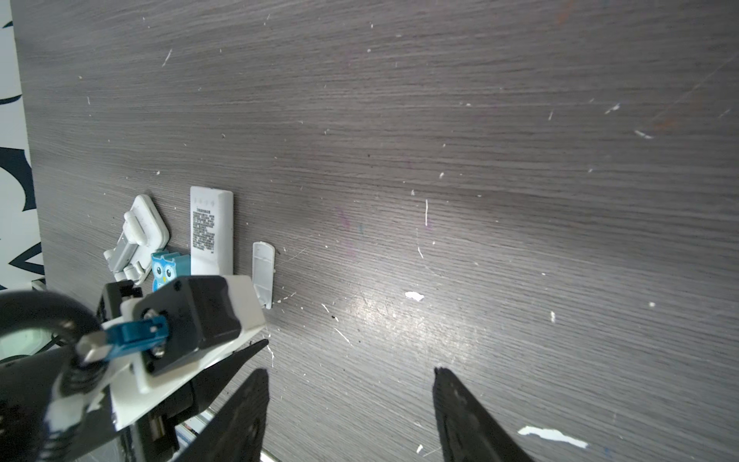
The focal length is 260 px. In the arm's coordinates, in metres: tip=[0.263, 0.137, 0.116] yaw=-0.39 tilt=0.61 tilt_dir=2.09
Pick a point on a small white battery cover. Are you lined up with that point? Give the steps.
Small white battery cover: pixel (263, 276)
Going straight down, the gripper lands at: (419, 293)
Offset right in the picture ≈ -0.147 m
Offset up in the picture ≈ -0.004 m
Picture right, in the arm's axes = (cos(yaw), sin(yaw)) = (cos(-0.39), sin(-0.39)) = (0.925, -0.380)
Picture up, in the arm's axes = (-sin(yaw), cos(yaw)) = (0.380, 0.925)
Move = offset right × picture right + offset up × picture up = -0.147 × (0.925, -0.380) + (-0.004) × (0.380, 0.925) = (-0.137, 0.052) m
Goal = tip + move = (0.263, 0.137) + (-0.137, 0.052) = (0.126, 0.189) m
Length of the move = √((-0.137)² + 0.052²) = 0.147 m
Lined up (within 0.02 m)? 0.147 ≥ 0.02, so no
